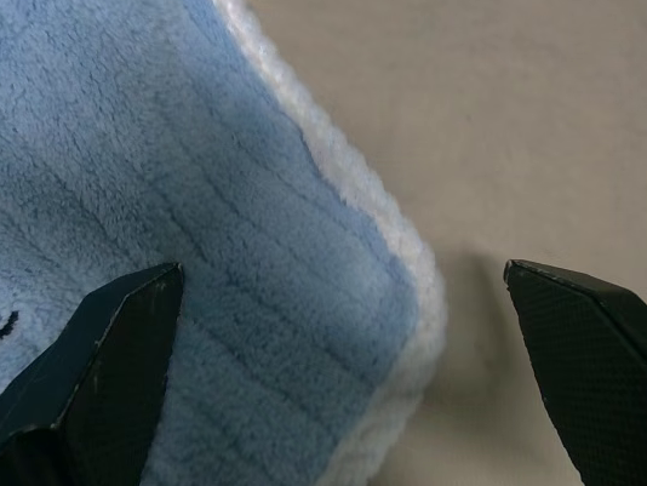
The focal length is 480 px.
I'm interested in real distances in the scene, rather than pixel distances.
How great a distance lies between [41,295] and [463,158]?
0.336 feet

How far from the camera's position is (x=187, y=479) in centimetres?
8.4

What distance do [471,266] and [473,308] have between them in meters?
0.010

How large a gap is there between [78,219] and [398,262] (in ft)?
0.224

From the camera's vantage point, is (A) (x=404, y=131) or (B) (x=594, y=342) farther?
(A) (x=404, y=131)

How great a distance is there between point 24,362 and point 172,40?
0.081 meters

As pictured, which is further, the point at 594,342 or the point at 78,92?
the point at 78,92

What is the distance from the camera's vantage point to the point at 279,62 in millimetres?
122

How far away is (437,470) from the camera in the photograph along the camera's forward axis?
0.093 metres

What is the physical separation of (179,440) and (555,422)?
0.219ft

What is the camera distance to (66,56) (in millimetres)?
106

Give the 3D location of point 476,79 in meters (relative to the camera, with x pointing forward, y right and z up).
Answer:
(0.139, 0.044, 0.047)

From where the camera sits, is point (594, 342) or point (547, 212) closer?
point (594, 342)

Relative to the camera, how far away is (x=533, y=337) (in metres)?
0.092

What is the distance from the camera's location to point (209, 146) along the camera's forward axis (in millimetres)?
108

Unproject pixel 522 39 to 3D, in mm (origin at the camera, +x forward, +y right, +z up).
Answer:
(149, 62, 64)

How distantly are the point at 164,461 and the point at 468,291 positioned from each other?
71mm

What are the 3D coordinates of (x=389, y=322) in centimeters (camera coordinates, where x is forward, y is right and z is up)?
(10.0, 1.4, -1.7)

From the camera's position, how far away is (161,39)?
0.114 m

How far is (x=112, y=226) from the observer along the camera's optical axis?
97 mm

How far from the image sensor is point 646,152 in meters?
0.137
